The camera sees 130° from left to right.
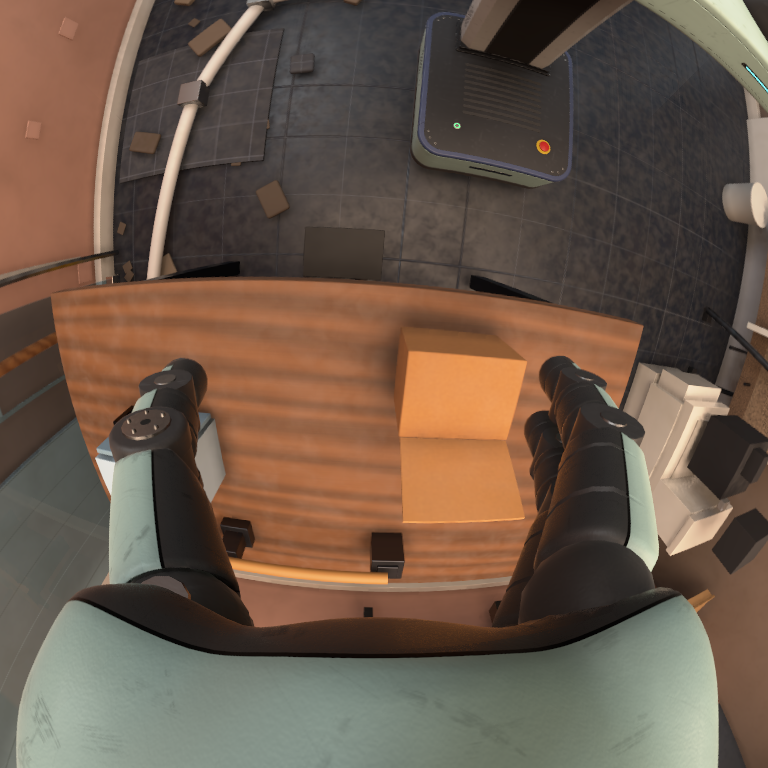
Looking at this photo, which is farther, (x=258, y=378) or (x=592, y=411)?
(x=258, y=378)

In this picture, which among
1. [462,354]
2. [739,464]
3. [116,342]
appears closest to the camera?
[462,354]

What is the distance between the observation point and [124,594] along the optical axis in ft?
0.09

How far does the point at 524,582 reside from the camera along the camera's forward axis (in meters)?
0.07

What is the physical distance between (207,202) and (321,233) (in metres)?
0.47

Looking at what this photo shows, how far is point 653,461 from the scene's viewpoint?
3.767 feet

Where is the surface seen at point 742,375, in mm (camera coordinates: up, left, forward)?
(45, -1883, 1048)

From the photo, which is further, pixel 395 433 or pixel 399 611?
pixel 399 611

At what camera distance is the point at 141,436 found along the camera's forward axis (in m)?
0.08

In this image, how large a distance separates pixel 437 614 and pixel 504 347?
189.7 centimetres

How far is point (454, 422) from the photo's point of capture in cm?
36.4

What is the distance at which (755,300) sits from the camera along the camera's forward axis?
1.04 meters

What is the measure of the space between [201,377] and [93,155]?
1.53 metres

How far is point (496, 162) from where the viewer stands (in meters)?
0.78

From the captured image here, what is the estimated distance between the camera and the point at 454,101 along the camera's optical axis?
699 millimetres

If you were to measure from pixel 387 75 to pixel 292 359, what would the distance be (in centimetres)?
114.7

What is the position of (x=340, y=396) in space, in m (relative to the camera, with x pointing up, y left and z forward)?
(-0.017, 0.059, 0.457)

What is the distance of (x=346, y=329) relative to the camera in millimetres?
420

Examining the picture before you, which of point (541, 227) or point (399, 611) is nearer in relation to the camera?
point (541, 227)

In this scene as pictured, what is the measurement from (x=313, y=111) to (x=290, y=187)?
0.30m

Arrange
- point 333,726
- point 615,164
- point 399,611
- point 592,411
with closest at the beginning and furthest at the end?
1. point 333,726
2. point 592,411
3. point 615,164
4. point 399,611

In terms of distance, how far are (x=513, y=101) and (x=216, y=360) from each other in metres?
1.03

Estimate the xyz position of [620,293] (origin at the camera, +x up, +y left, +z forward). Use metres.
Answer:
(0.396, -1.034, 1.187)
